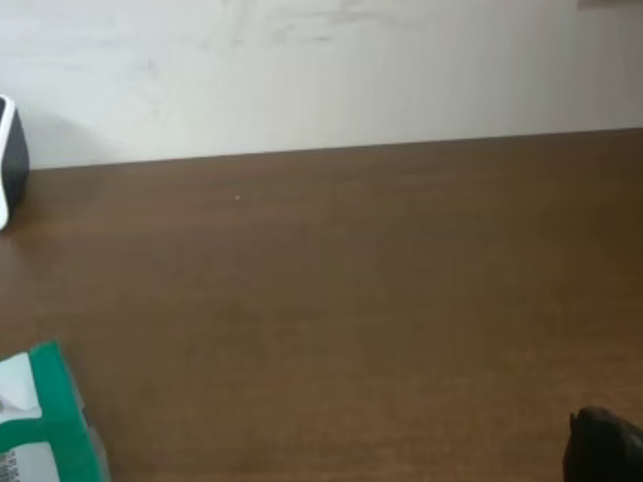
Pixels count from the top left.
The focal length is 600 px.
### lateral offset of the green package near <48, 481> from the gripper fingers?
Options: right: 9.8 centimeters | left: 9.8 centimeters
left: 9.8 centimeters

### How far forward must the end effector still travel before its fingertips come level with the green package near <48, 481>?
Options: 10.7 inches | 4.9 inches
4.9 inches

